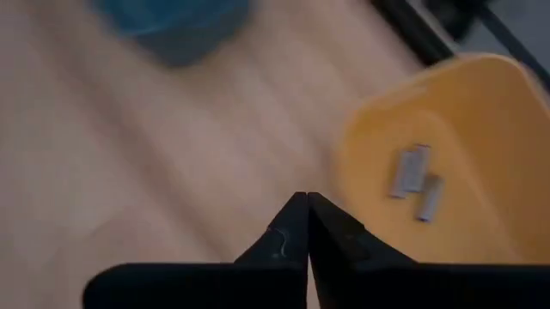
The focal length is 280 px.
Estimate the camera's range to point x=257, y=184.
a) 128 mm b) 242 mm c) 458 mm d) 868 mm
b
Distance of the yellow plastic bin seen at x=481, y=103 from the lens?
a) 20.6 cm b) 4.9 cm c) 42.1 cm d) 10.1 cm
a
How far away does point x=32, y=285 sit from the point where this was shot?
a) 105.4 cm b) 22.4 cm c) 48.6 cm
b
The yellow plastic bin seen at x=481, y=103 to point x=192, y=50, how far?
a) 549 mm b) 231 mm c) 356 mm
b
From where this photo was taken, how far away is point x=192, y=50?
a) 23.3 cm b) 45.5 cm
a
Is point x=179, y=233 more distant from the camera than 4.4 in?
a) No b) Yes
b
